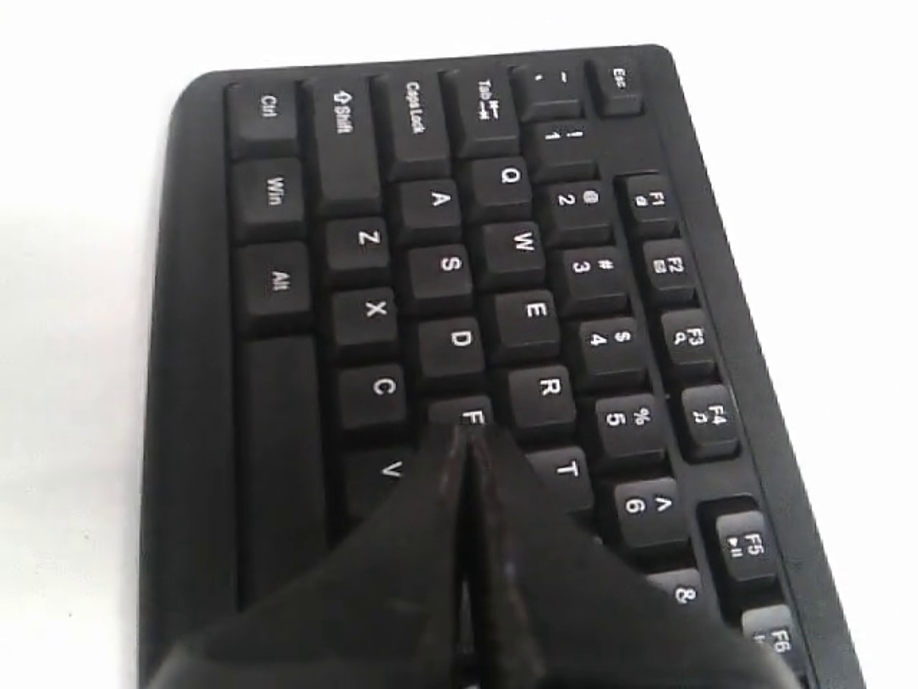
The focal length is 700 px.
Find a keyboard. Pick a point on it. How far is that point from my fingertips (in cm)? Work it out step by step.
Where the fingertips would meet: at (467, 514), depth ≈ 12.0 cm
Keyboard: at (287, 217), depth ≈ 17.1 cm
Ahead = object depth − fingertip depth = 17.1 − 12.0 = 5.1 cm
Right of the fingertips ≈ -4.3 cm
Down from the fingertips ≈ -5.8 cm
Total distance = √(ahead² + right² + down²) = √(5.1² + (-4.3)² + (-5.8)²) = 8.8 cm
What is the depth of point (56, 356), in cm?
17.3
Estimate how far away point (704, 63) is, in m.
0.229
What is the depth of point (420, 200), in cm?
17.6
